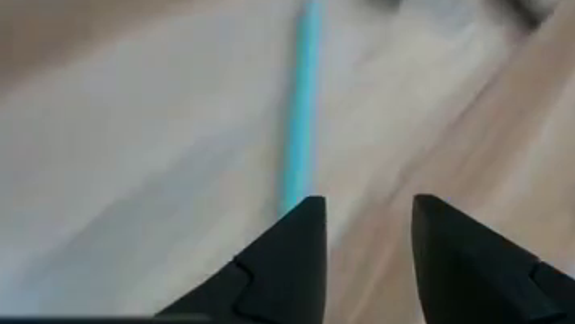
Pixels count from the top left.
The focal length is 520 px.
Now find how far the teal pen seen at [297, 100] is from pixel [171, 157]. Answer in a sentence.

The distance separating pixel [171, 157] and the teal pen seen at [297, 100] is roughly 51 mm.

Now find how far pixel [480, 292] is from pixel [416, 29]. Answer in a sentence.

The distance separating pixel [416, 29] and pixel [480, 292] is roughly 181 mm.

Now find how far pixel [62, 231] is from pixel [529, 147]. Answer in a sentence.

The distance separating pixel [529, 147] and pixel [62, 231] is roughly 188 mm.

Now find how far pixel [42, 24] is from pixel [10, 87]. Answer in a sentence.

The distance separating pixel [10, 87] and pixel [42, 24] is roughly 24 mm.

